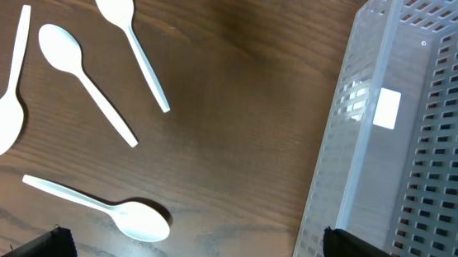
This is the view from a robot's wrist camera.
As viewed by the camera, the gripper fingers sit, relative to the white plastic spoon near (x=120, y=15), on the right.
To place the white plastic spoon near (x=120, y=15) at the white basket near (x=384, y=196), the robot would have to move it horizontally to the right in the image.
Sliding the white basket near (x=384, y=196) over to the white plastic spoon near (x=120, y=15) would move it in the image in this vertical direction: up.
